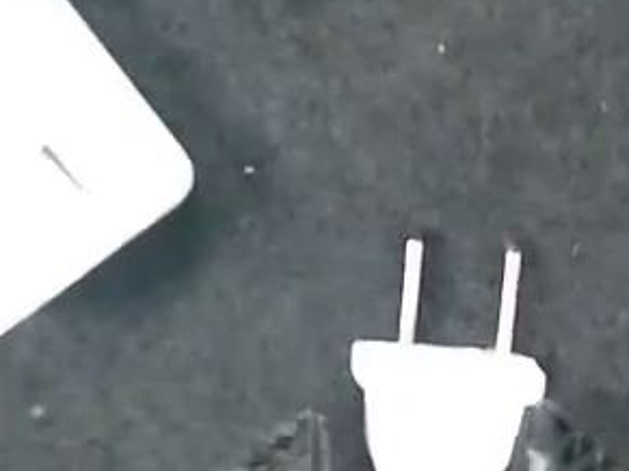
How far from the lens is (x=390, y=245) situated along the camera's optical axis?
125mm

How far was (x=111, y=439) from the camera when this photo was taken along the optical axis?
5.05 inches

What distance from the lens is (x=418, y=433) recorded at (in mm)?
118

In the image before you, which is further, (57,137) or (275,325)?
(275,325)

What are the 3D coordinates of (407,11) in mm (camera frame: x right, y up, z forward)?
(11, 27, 121)

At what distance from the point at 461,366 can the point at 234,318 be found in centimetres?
2.9

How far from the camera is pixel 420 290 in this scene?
0.414ft

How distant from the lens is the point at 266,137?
0.123 m

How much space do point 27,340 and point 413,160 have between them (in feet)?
0.174

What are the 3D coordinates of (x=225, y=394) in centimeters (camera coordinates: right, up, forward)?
(-1.1, -2.1, 12.8)

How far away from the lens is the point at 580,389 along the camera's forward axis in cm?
12.8

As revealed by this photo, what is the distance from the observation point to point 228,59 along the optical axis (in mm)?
122

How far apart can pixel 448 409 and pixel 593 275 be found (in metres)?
0.027

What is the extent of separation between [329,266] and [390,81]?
24 millimetres

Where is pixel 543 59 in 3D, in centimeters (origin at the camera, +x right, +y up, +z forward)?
(2.8, 2.2, 12.2)

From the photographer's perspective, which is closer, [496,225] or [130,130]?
[130,130]

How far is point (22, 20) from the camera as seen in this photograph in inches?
4.03

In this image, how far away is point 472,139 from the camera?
12.3cm

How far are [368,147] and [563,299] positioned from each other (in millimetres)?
32

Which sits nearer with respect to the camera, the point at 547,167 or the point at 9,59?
the point at 9,59

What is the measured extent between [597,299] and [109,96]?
0.217 ft
